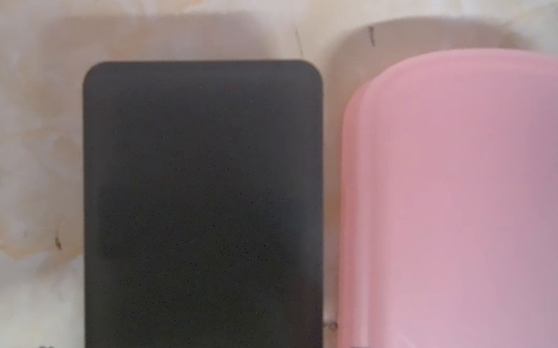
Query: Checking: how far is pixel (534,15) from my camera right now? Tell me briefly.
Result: It's about 0.142 m away.
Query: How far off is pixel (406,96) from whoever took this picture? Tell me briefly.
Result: Looks like 0.116 m.
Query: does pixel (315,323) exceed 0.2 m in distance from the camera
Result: no
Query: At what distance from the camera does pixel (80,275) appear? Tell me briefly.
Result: The camera is 0.113 m from pixel (80,275).
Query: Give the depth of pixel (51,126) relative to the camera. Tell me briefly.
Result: About 0.109 m from the camera.
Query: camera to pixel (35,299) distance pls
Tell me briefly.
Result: Roughly 0.110 m.
